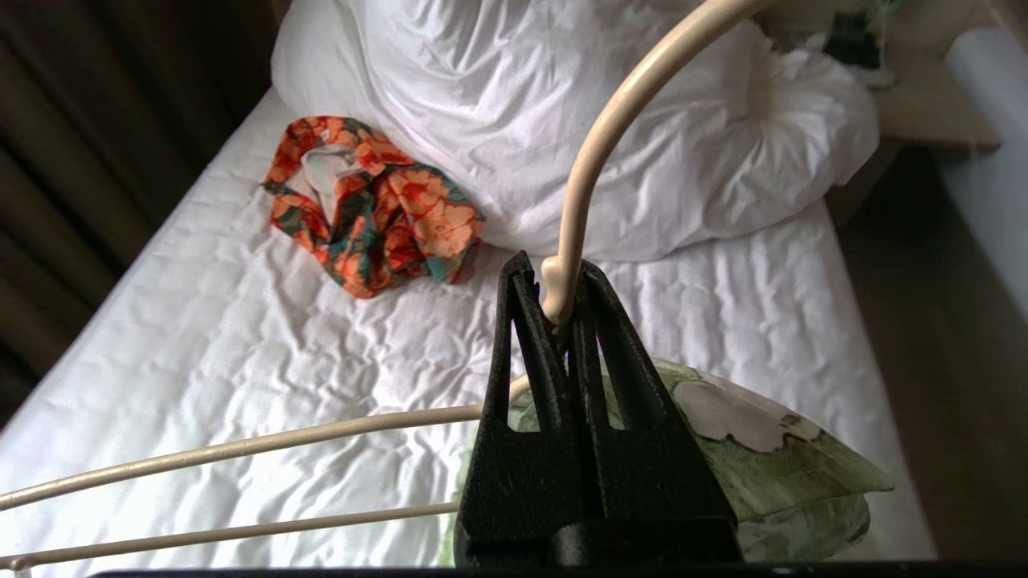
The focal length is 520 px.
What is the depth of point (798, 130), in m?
0.847
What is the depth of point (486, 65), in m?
0.740
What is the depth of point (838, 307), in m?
0.784
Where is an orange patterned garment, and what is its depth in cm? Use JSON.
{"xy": [373, 209], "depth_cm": 76.9}
